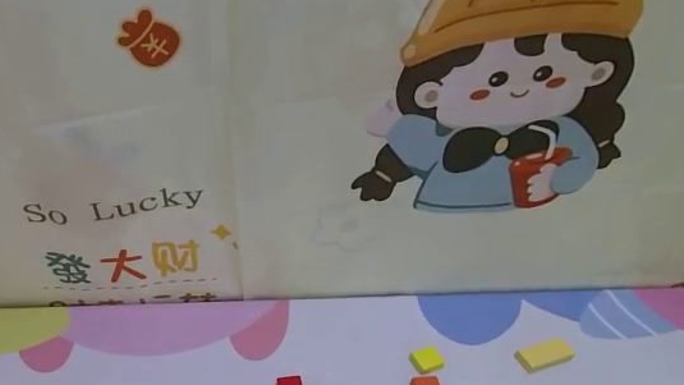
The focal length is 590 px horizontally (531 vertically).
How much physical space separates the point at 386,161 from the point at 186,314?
13.58 inches

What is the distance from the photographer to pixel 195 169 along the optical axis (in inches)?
25.93

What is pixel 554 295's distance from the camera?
2.735 feet

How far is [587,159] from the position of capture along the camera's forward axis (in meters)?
0.72

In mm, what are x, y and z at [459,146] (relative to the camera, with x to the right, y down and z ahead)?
(123, -53, 687)

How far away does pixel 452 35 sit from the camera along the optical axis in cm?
60.5

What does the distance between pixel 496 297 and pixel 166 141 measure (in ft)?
1.63

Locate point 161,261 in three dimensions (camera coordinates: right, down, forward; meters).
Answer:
(-0.232, 0.099, 0.734)

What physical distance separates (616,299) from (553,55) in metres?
0.39

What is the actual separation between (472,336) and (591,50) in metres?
0.37

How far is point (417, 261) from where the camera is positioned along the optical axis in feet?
2.59

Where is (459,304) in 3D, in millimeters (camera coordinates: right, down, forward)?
(152, 167, 816)

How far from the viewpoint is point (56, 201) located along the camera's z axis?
63.0cm

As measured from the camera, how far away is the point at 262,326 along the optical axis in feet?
2.48

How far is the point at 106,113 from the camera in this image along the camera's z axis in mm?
577

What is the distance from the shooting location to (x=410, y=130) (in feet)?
2.19
